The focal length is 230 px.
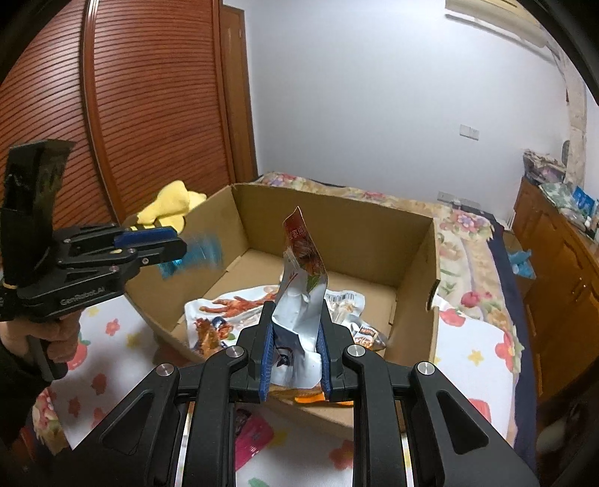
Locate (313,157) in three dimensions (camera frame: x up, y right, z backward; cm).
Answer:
(83.1, 18.5, -199.4)

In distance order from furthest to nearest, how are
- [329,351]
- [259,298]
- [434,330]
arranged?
[259,298]
[434,330]
[329,351]

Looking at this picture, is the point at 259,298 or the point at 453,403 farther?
the point at 259,298

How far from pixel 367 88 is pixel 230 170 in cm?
124.2

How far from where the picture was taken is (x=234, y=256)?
1.254 ft

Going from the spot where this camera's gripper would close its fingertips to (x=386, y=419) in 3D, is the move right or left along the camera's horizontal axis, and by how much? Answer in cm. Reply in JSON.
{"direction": "right", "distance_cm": 2.4}

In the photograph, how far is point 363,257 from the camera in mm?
314

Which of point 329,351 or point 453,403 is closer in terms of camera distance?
point 453,403

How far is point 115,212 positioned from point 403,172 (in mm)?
1961

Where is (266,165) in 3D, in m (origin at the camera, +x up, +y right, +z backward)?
(0.858, -0.277, -2.249)

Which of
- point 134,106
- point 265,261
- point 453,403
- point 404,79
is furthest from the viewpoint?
point 404,79

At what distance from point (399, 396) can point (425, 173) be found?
1.99m

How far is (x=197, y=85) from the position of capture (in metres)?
0.82

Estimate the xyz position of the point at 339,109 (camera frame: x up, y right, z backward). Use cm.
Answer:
(114.0, 37.9, -161.2)

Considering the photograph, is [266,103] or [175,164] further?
[266,103]

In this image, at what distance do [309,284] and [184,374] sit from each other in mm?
65

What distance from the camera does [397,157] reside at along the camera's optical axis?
1.65m

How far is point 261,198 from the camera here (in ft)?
1.12

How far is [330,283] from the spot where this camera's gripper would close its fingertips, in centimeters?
21.3

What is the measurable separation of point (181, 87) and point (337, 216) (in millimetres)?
981

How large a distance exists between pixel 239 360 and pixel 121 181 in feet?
2.99

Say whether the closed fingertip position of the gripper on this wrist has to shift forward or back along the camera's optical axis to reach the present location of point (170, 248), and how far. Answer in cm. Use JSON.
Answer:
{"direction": "forward", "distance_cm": 3.7}

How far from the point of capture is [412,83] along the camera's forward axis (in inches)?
47.98

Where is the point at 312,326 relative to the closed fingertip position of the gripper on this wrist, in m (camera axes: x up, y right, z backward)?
(0.003, 0.007, 0.034)

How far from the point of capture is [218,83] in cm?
91.0

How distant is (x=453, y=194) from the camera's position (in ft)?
5.17

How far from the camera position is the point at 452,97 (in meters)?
1.13
